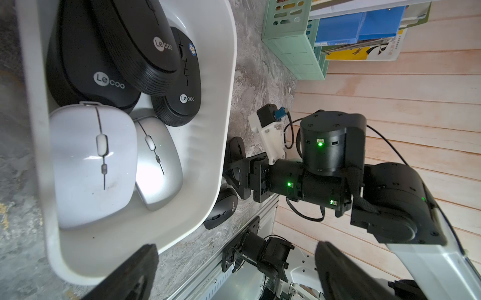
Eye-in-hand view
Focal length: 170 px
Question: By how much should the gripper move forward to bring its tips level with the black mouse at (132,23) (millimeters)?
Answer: About 83 mm

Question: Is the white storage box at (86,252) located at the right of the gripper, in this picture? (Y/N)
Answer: N

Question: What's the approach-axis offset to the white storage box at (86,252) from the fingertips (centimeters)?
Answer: About 2.2 cm

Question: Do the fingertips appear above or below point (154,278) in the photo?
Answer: Above

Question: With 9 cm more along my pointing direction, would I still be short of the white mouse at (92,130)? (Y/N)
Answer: N

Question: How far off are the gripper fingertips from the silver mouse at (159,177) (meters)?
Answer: About 0.133 m

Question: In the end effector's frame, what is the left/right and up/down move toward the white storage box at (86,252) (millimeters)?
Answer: 116 mm left and 35 mm down

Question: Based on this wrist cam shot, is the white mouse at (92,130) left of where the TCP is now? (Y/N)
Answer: Y

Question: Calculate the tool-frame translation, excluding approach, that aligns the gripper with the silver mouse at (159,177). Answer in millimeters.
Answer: 87 mm left and 22 mm down

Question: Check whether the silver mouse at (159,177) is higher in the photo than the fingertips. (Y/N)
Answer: Y

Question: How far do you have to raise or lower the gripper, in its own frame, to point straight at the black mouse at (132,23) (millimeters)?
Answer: 111 mm up

